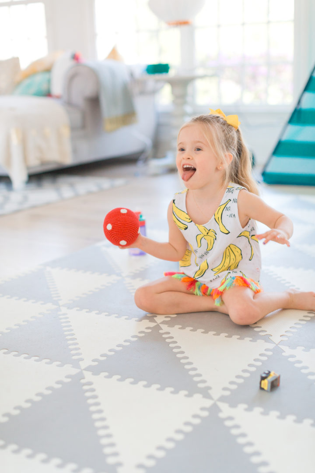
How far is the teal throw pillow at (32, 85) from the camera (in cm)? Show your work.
Edge pixels: (13, 91), (50, 91)
Real size ≈ 27.6 cm
Apparent size = 50 − 13 = 37 px
Focal length ≈ 520 px
Distance from the camera = focal length × real size ÷ apparent size = 520 × 27.6 ÷ 37 = 387.9 cm
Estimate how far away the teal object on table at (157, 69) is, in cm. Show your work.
Edge pixels: (145, 69), (169, 68)
Real size ≈ 16.6 cm
Apparent size = √((169 − 145)² + (69 − 68)²) = 24 px
Distance from the camera = focal length × real size ÷ apparent size = 520 × 16.6 ÷ 24 = 359.7 cm
